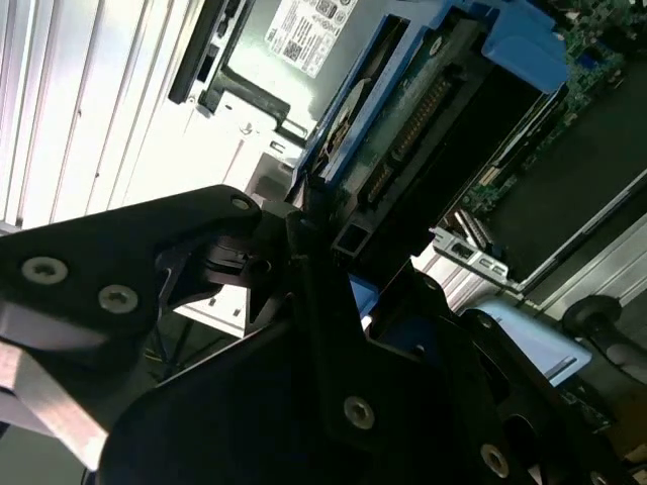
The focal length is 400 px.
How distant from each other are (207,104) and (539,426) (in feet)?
0.894

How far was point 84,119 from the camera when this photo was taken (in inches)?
18.26

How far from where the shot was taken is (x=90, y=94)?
1.473 feet

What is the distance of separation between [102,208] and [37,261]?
1.714 ft

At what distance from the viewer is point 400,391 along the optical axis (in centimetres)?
7.9

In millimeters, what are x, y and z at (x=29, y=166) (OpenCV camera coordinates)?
(-365, -93, 496)

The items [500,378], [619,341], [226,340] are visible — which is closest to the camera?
[500,378]

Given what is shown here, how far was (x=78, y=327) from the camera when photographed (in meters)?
0.060

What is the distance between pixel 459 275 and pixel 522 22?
1.691 ft

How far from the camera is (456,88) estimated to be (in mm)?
94

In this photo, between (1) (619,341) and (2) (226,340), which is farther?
(2) (226,340)

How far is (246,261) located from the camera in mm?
113

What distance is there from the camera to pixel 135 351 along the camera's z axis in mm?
66

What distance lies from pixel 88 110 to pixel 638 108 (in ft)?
1.844

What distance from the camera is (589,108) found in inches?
16.46

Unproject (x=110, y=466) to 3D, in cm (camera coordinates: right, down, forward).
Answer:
(-2.7, 2.9, 5.0)

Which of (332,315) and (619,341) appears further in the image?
(619,341)
